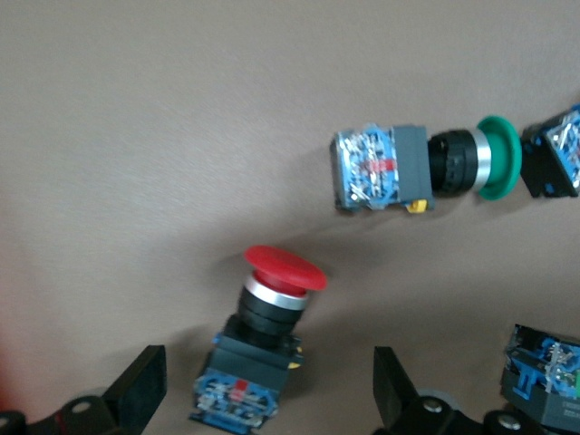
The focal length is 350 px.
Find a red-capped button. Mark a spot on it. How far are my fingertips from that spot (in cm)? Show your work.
Where the fingertips would meet: pixel (270, 354), depth ~ 16.4 cm
Red-capped button: pixel (281, 271), depth ~ 14.3 cm
Ahead = object depth - fingertip depth = 14.3 - 16.4 = -2.1 cm
Right of the fingertips ~ 0.6 cm
Down from the fingertips ~ -4.2 cm
Total distance = sqrt(ahead**2 + right**2 + down**2) = sqrt((-2.1)**2 + 0.6**2 + (-4.2)**2) = 4.7 cm
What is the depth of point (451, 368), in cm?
18.4
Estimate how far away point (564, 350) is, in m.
0.160
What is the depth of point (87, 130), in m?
0.168
